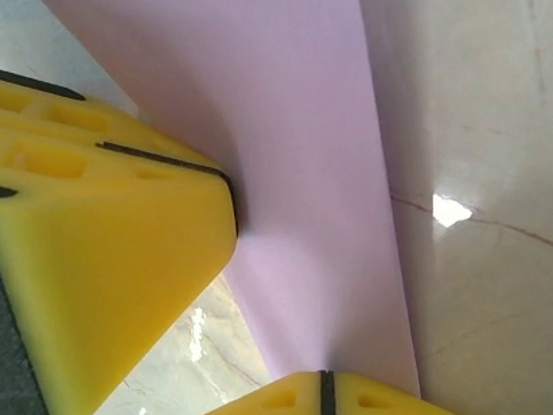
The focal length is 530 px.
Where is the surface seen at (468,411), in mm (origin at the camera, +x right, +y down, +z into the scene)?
(28, 30, 75)

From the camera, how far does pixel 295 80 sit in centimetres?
7.4

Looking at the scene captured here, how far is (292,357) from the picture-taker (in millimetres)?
97

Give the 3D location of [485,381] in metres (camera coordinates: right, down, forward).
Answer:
(0.029, 0.024, 0.071)

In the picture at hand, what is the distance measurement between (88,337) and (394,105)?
0.164ft

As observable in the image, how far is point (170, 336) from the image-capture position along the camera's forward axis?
13.3cm

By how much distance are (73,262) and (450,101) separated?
50mm

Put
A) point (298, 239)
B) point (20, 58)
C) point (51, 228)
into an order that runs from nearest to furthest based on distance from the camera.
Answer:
point (51, 228)
point (298, 239)
point (20, 58)

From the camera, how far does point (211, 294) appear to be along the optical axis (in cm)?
11.3

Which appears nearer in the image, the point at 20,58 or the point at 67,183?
the point at 67,183

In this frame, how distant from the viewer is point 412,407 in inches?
2.94

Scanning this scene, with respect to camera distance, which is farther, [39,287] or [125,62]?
[125,62]

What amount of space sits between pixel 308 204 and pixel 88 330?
0.115 ft

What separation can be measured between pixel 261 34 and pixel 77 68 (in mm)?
63

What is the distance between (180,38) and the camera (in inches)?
3.43

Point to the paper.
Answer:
[293, 134]

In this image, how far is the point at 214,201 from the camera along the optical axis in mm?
85

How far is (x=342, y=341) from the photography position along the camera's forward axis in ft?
0.28
